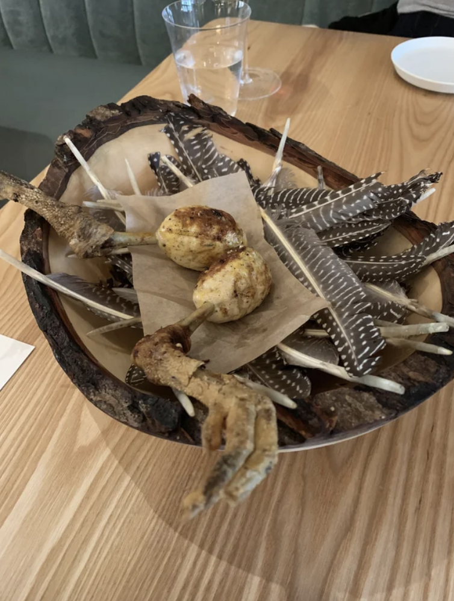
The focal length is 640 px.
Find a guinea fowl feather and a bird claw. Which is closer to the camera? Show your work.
Guinea fowl feather: pixel (333, 290), depth ~ 36.9 cm
Bird claw: pixel (223, 416), depth ~ 28.6 cm
Comparison: 28.6 < 36.9
Answer: bird claw
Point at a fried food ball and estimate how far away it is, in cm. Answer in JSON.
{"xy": [198, 236], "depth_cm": 38.2}
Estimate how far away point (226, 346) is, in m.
0.367
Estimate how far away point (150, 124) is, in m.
0.466
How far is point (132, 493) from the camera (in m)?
0.370
